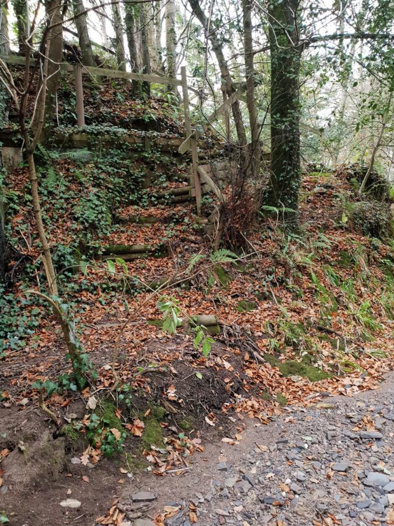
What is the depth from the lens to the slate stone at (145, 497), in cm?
251.8
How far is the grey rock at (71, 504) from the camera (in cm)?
236.5
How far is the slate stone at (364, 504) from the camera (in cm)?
233.4
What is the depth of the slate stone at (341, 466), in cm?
273.6
